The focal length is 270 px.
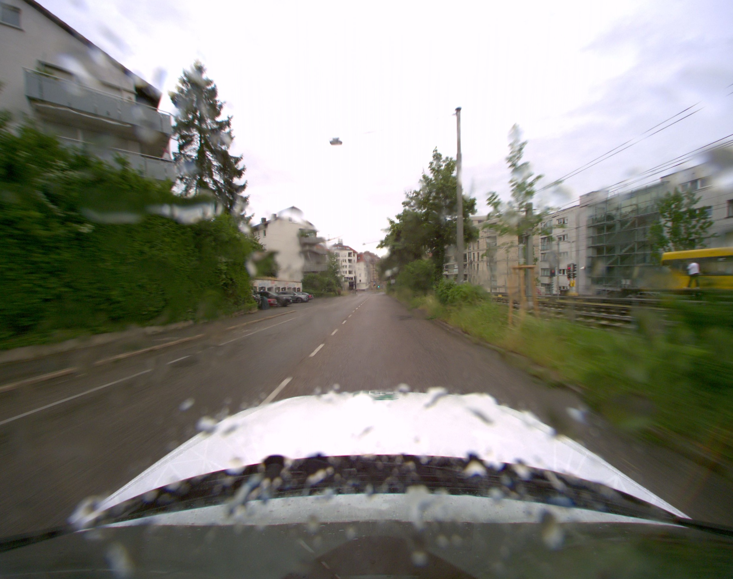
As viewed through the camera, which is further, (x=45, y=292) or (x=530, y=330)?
(x=45, y=292)

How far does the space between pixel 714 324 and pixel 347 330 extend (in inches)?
335

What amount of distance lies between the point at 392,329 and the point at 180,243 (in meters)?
9.86

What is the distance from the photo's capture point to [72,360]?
651 cm

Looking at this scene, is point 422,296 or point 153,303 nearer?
point 153,303

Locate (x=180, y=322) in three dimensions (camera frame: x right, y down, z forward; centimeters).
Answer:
(-813, 144, 1165)

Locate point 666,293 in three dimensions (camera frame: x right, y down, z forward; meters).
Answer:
(3.02, 0.06, 2.81)

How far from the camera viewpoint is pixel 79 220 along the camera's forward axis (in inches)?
314

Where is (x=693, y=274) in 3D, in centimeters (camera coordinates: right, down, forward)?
(314, -13, 268)

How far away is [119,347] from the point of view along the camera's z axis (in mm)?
7970

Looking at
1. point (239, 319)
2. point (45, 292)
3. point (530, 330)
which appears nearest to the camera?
point (530, 330)

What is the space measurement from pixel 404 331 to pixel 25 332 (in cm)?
1010

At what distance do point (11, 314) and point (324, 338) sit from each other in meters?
7.18

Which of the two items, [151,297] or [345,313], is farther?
[345,313]

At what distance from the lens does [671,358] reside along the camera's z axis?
9.86ft

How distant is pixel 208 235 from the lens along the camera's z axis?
14.9m

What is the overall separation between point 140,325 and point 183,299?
7.65ft

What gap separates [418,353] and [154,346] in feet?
24.9

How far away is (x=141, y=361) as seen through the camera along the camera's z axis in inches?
260

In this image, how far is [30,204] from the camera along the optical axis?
6.70 meters

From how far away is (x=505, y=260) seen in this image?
5905 cm

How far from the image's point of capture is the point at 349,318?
558 inches

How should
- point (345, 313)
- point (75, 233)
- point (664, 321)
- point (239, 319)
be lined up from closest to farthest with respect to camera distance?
point (664, 321), point (75, 233), point (239, 319), point (345, 313)
